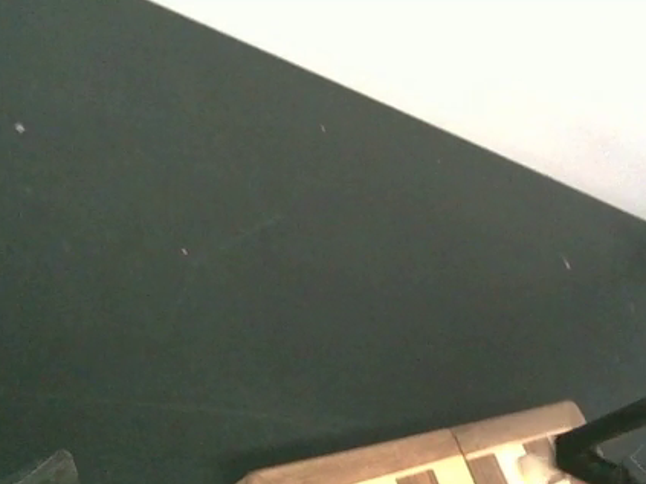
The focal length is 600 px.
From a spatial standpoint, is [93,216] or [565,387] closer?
[93,216]

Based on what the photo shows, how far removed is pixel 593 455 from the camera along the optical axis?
0.849 ft

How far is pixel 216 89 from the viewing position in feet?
1.628

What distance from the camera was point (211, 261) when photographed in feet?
1.258

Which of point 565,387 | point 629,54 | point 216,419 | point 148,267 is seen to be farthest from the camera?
point 629,54

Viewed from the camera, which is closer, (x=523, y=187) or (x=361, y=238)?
(x=361, y=238)

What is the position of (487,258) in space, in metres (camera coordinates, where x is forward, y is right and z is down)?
(0.555, 0.154, 0.016)

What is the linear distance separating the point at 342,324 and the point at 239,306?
0.077 meters

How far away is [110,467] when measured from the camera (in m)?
0.275

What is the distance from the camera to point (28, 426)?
0.269m

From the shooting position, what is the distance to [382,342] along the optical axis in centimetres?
41.7

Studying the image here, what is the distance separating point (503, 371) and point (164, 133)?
0.314 meters

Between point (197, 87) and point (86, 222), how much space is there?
17.6 centimetres

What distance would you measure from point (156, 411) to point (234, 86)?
30.1 centimetres

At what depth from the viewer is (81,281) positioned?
32.8cm

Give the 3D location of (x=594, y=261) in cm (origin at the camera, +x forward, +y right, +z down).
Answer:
(66.9, 30.9, 2.3)

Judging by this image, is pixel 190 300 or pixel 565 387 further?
pixel 565 387

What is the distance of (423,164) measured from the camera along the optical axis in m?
0.597

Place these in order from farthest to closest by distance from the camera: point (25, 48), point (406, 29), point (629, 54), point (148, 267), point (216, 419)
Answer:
point (629, 54), point (406, 29), point (25, 48), point (148, 267), point (216, 419)

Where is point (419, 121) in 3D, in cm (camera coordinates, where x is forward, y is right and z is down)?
(65.1, 10.4, -12.8)

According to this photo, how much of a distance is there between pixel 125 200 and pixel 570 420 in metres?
0.350

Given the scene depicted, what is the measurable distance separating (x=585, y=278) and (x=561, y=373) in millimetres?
166

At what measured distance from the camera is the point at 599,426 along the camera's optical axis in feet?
0.845
